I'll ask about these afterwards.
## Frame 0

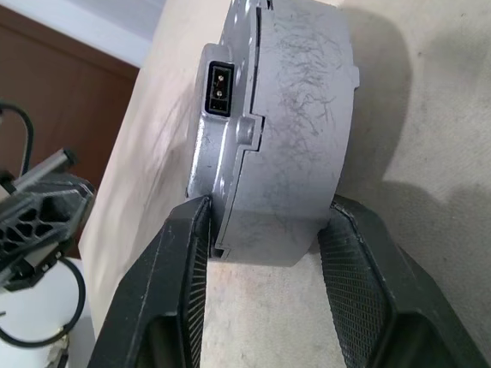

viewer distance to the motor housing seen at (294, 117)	80 millimeters
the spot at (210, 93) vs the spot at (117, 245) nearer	the spot at (210, 93)
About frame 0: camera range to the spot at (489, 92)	80 millimeters
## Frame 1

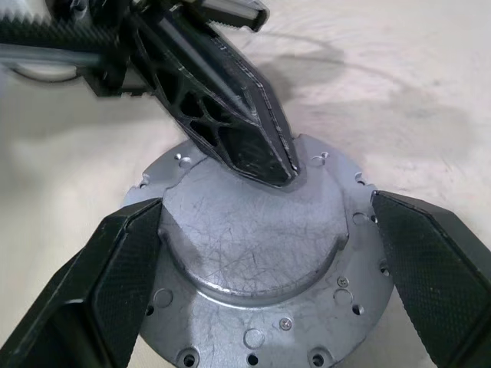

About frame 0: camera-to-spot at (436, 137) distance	89 millimeters
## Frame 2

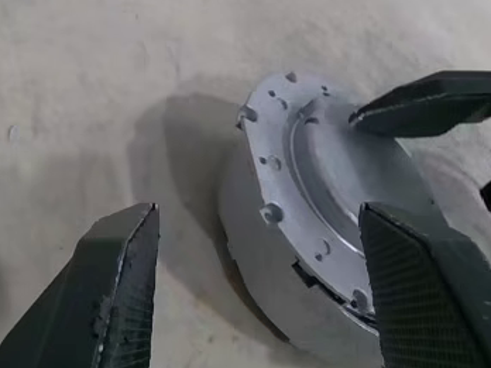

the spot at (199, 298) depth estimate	158 millimeters
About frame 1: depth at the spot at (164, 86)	99 millimeters
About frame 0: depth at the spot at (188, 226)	76 millimeters
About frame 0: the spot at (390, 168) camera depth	99 millimeters
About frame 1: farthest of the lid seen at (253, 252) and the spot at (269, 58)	the spot at (269, 58)
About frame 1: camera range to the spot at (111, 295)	62 millimeters
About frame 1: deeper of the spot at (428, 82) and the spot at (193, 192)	the spot at (428, 82)
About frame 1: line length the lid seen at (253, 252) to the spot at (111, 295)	42 millimeters
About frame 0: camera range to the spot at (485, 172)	77 millimeters
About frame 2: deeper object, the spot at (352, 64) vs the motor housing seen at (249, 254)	the spot at (352, 64)
